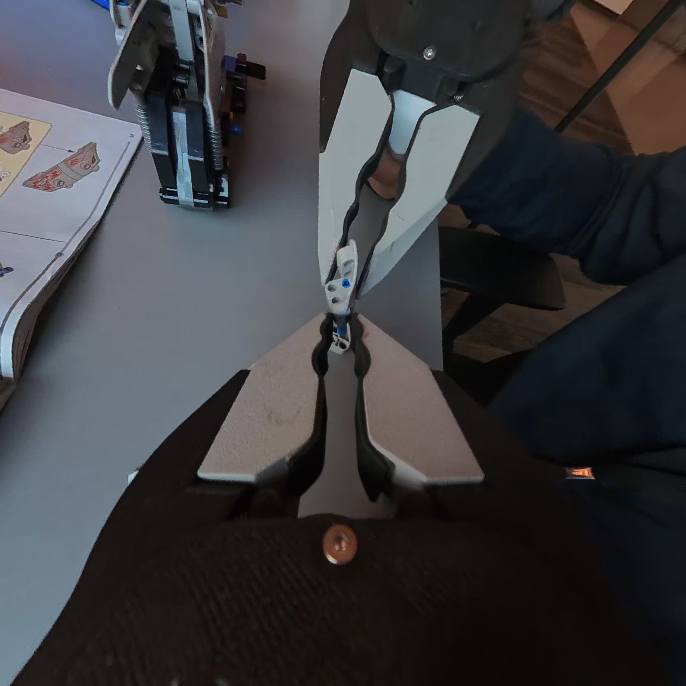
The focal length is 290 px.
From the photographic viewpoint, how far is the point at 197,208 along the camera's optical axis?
197 mm

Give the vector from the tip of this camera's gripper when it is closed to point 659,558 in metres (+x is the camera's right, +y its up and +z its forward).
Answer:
(0.184, -0.140, 0.015)

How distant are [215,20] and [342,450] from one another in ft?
0.803

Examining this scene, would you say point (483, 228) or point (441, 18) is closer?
point (441, 18)

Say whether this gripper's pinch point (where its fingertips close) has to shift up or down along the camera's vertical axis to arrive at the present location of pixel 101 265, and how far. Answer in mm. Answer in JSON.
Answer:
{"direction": "up", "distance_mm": 30}

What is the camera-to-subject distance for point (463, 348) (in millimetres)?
1182

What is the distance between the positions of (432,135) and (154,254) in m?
0.170

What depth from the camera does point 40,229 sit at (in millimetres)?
161

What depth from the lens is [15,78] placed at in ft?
0.650

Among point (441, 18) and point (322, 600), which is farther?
point (441, 18)

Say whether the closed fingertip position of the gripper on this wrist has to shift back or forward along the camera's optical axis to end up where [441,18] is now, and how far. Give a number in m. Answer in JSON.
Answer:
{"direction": "back", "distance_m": 0.022}

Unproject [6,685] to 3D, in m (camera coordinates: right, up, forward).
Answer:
(-0.119, -0.121, 0.102)

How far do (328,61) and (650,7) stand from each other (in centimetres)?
571.8

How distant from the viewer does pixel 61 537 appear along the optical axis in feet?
0.392

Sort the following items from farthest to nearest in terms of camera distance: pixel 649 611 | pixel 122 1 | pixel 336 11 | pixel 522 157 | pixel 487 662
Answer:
pixel 336 11 → pixel 522 157 → pixel 649 611 → pixel 122 1 → pixel 487 662

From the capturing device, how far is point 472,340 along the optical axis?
1.209 metres

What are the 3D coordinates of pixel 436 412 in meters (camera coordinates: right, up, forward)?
(0.026, -0.019, 0.080)

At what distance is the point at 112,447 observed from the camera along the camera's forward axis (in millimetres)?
135

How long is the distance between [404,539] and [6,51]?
380mm

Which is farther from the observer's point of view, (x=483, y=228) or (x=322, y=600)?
(x=483, y=228)

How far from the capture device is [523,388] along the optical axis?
0.269 m

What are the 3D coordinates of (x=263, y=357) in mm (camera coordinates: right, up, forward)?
(-28, -5, 100)

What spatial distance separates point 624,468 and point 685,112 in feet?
15.219

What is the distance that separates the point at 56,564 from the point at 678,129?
4.599 meters

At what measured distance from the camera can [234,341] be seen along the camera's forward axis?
0.170 meters

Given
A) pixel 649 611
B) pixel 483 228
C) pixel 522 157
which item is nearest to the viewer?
pixel 649 611

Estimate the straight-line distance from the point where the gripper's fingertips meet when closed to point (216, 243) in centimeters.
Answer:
10.6
